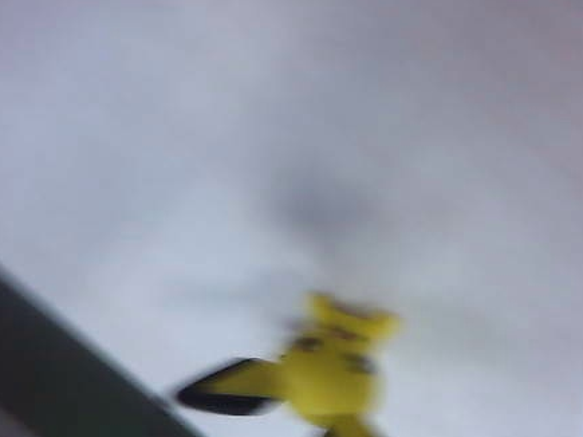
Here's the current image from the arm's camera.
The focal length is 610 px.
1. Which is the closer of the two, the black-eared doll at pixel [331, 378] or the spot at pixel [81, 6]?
The black-eared doll at pixel [331, 378] is in front.
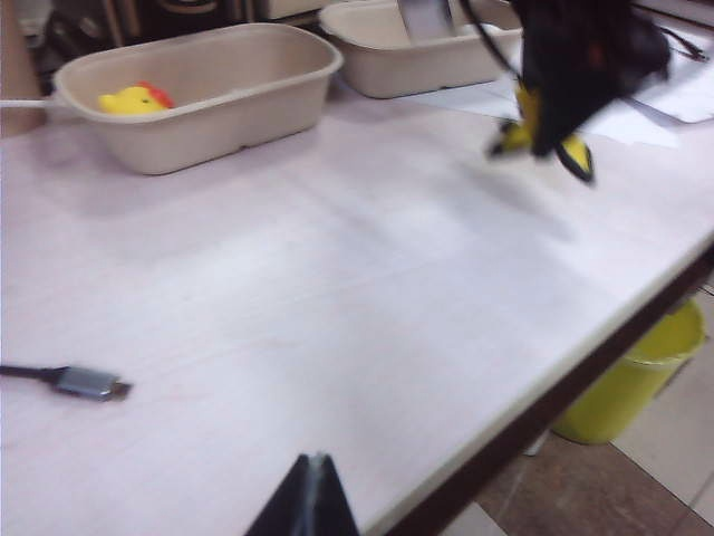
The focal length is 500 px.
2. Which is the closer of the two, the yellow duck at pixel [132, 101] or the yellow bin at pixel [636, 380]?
The yellow duck is in front.
